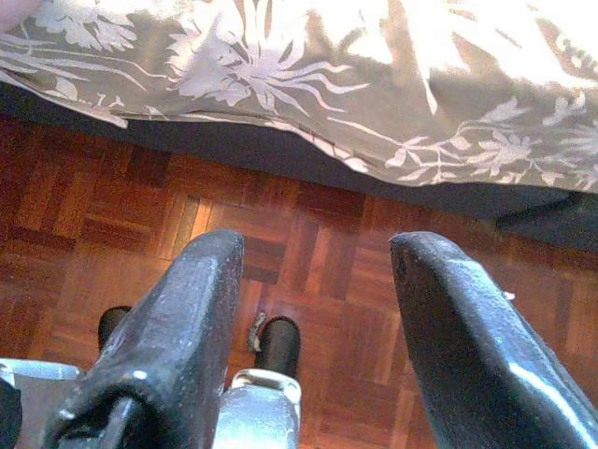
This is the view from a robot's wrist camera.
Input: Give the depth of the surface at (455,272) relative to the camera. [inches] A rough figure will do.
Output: 3 inches
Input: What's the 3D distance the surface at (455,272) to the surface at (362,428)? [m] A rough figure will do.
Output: 0.71 metres
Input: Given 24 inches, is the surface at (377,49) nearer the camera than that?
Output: Yes
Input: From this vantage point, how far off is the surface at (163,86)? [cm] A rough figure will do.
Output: 40 centimetres
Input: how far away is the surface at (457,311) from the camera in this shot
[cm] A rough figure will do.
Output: 6 centimetres
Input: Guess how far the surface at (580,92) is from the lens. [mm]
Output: 340 millimetres
